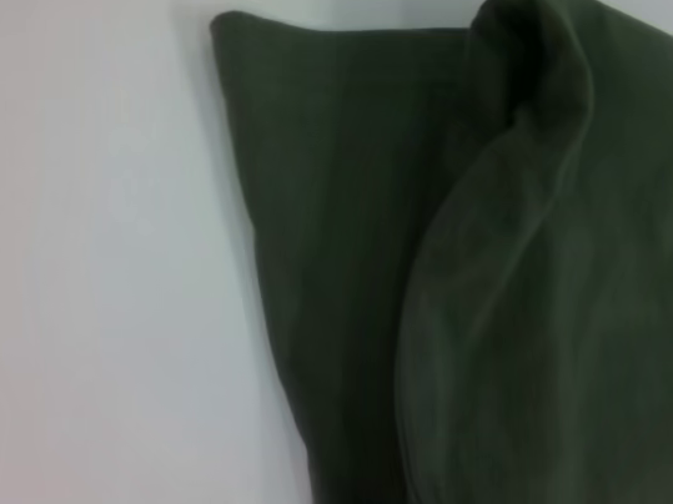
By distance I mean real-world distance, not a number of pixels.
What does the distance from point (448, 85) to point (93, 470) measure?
0.169 m

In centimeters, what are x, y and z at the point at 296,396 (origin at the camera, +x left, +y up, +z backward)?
(1.1, -4.1, -21.7)

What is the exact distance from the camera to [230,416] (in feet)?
0.686

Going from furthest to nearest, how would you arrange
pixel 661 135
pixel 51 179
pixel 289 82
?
pixel 661 135 → pixel 289 82 → pixel 51 179

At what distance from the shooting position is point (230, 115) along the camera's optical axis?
8.96 inches

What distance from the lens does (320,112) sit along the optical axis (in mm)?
241

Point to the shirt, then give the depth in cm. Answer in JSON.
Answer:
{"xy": [505, 287], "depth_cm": 22.5}

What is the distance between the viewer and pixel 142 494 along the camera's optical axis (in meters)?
0.194

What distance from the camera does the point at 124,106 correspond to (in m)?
0.217

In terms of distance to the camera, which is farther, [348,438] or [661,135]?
[661,135]

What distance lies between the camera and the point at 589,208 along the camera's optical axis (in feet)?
0.868

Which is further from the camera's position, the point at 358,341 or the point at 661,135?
the point at 661,135

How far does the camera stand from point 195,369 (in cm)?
20.8

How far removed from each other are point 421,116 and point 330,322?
82 millimetres

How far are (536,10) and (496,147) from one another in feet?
0.161

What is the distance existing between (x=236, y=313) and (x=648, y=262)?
15.5 centimetres

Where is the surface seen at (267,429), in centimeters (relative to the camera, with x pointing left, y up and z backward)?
(1.9, -5.0, -21.3)

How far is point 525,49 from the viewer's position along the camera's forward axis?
249 mm
